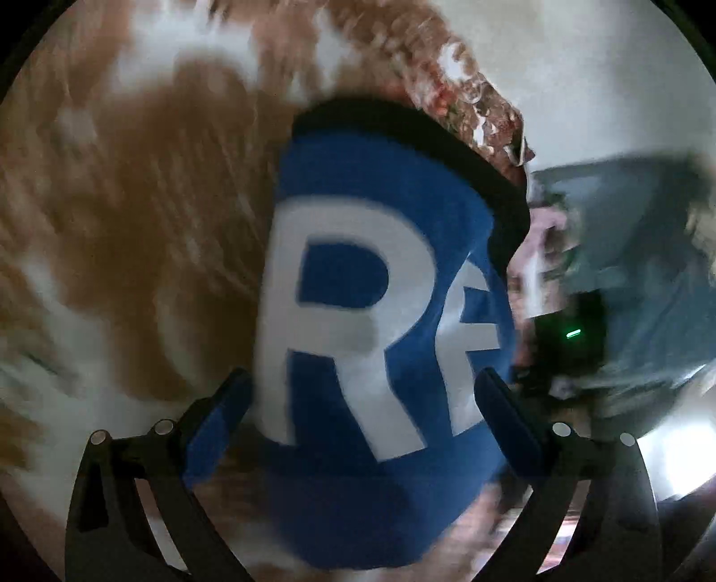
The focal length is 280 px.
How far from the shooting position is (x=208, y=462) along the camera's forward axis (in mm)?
65

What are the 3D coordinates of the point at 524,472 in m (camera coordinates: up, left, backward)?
(-0.054, -0.049, -0.060)

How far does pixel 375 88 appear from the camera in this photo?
26.1 centimetres

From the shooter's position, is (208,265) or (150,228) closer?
(150,228)

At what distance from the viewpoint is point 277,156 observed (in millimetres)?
150

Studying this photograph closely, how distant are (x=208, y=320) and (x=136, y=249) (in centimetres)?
4.7

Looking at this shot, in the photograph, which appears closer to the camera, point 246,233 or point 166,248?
point 166,248

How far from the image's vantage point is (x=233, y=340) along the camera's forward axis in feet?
0.387

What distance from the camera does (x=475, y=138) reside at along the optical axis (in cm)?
52.8

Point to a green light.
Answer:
[572,333]

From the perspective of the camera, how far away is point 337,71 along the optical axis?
209 mm

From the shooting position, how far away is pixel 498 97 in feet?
1.876

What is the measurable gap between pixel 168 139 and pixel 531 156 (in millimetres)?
1004

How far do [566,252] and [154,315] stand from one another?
1.198 m

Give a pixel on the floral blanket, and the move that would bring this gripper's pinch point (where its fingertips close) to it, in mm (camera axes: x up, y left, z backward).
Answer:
(134,223), offset (66, 98, 46)

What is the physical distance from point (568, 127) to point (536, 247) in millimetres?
490

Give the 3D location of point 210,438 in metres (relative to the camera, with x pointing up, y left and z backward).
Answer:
(-0.046, 0.049, -0.069)

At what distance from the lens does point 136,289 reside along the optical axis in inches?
3.34

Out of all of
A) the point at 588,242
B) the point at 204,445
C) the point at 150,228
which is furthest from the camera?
the point at 588,242
